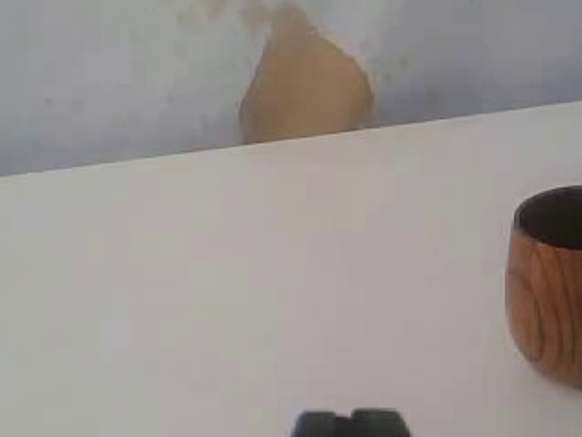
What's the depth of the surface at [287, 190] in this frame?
65.1 cm.
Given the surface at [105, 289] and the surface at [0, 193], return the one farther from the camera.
Farther: the surface at [0, 193]
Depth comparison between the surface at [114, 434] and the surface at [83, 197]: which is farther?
The farther one is the surface at [83, 197].
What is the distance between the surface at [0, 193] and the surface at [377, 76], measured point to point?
approx 31.4 cm
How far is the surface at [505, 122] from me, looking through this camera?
Close to 71.0 cm.
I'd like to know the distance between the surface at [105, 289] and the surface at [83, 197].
Around 14.8 cm, point to point.
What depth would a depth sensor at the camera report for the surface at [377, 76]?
The camera is 74.8 cm from the surface at [377, 76].
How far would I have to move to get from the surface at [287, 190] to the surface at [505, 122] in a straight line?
Best guess: 19.1 cm.
